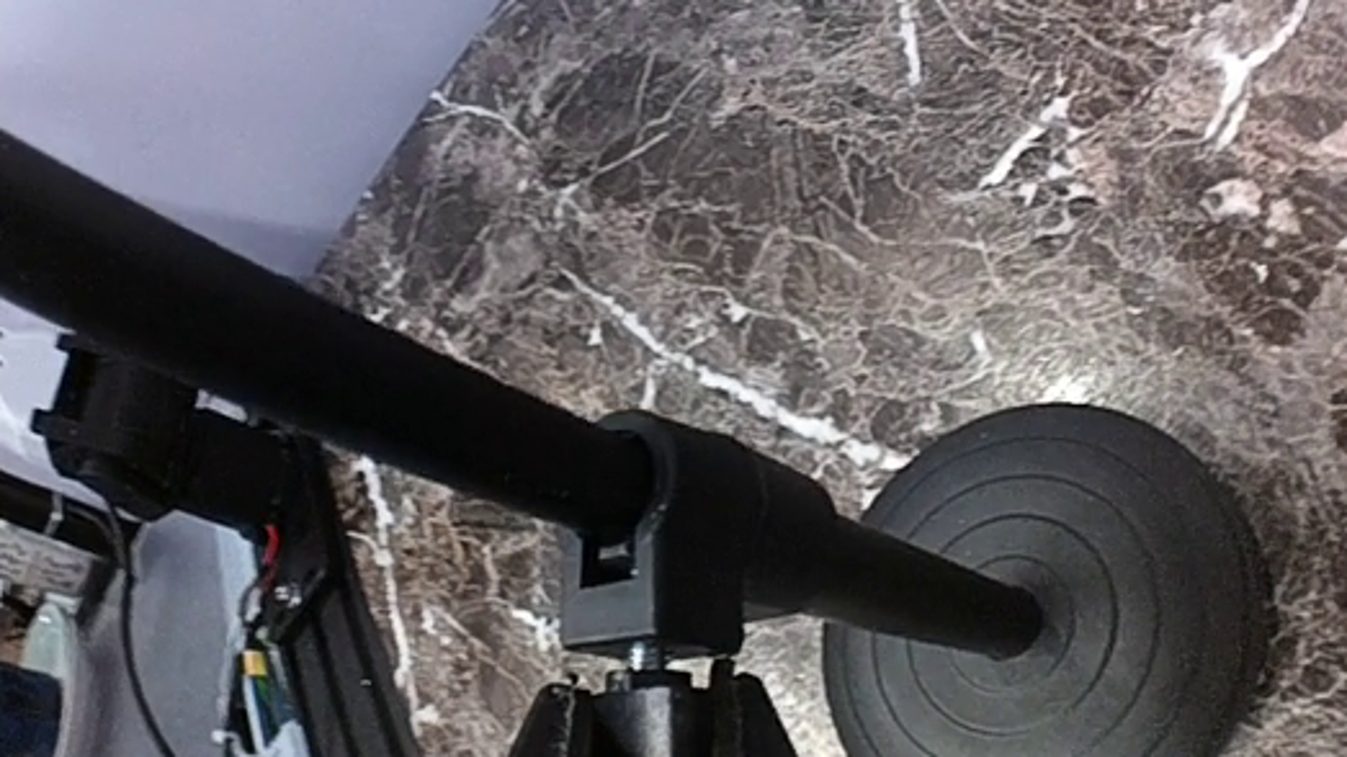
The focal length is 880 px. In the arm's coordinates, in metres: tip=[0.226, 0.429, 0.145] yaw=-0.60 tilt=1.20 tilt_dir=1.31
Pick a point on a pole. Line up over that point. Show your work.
Pole: pixel (233, 343)
Where the gripper would land: (995, 739)
Error right in the picture ≈ 0.008 m (as if seen from straight overhead; perspective puts the point's pixel left of the landing spot)
Error up in the picture ≈ 0.021 m
Picture right, in the arm's axes = (cos(yaw), sin(yaw)) = (cos(-0.60), sin(-0.60)) = (0.825, -0.565)
Picture up, in the arm's axes = (-sin(yaw), cos(yaw)) = (0.565, 0.825)
Move = error right * picture right + error up * picture up = 0.008 * (0.825, -0.565) + 0.021 * (0.565, 0.825) = (0.018, 0.013) m
Target = tip + move = (0.226, 0.429) + (0.018, 0.013) = (0.244, 0.442) m
Distance to move = sqrt(0.018^2 + 0.013^2) = 0.022 m
Lined up to begin with (within 0.02 m)? 0.022 >= 0.02, so no
